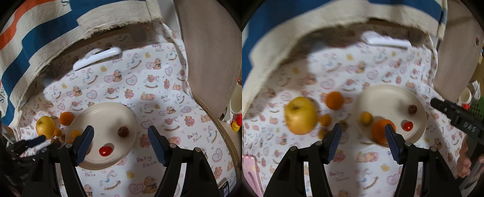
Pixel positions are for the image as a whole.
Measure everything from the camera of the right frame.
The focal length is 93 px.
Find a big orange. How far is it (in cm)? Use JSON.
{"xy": [379, 132], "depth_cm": 17.0}
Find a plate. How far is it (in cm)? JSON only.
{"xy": [393, 92], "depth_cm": 28.1}
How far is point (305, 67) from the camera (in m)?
0.17
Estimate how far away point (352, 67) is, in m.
0.23
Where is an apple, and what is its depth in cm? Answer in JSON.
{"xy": [300, 116], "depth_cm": 15.7}
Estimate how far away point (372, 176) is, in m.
0.14
